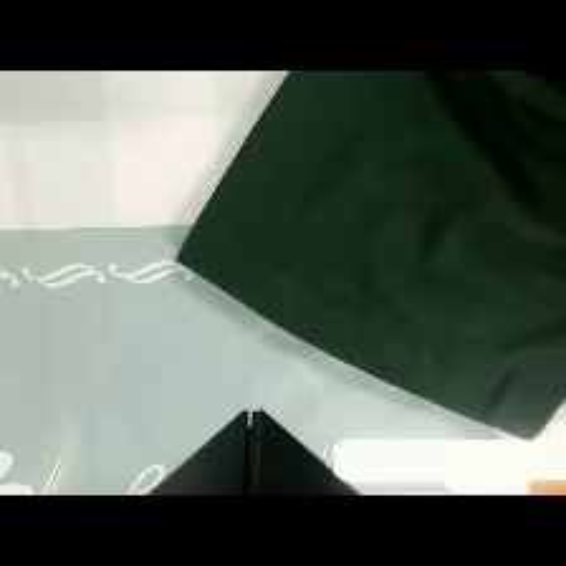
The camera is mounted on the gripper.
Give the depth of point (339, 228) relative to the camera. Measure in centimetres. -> 24.0
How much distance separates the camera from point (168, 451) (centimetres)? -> 28.4
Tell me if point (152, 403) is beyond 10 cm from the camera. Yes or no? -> Yes
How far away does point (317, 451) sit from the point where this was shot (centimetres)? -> 28.7
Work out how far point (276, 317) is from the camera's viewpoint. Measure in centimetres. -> 25.3
